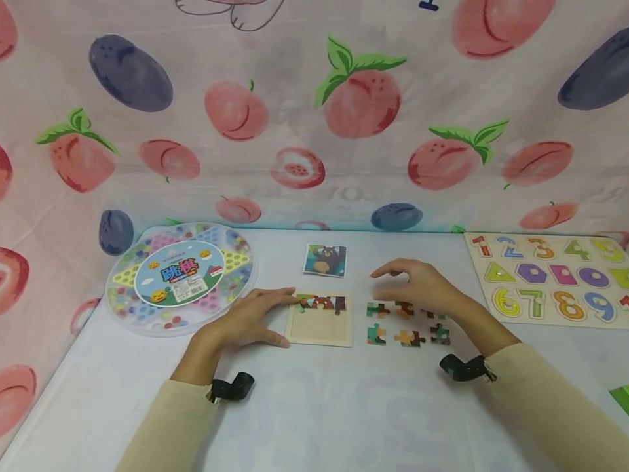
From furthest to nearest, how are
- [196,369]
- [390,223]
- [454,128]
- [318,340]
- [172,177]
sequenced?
1. [390,223]
2. [172,177]
3. [318,340]
4. [454,128]
5. [196,369]

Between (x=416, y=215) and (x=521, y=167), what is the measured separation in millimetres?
195

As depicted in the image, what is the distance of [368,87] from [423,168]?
0.18 m

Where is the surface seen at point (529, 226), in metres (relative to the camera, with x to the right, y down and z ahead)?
(0.436, -0.022, 0.645)

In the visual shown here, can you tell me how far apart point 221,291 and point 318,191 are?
0.893 ft

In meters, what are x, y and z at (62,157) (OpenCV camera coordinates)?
(-0.402, -0.139, 0.497)

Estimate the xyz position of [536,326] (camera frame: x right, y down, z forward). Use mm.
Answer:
(368, 167, 526)

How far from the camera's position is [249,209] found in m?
0.66

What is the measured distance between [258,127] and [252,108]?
0.115ft

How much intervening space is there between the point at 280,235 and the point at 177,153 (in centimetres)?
27.2

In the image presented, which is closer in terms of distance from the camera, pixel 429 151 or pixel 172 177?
pixel 429 151

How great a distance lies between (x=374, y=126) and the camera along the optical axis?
47.1 cm

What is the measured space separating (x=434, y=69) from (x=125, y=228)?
2.070 feet

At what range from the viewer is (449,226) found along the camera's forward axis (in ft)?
2.20

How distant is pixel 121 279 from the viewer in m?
0.60

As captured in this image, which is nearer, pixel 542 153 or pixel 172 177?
pixel 542 153

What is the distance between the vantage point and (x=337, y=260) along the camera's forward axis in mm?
634

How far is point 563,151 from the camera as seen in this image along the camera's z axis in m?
0.50

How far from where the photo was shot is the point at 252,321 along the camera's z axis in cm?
45.7

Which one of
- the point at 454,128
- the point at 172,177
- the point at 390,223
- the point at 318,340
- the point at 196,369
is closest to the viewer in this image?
the point at 196,369

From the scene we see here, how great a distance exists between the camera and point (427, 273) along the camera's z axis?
1.556ft

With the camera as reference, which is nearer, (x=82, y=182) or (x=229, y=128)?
(x=229, y=128)

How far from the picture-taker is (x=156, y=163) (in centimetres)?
55.5
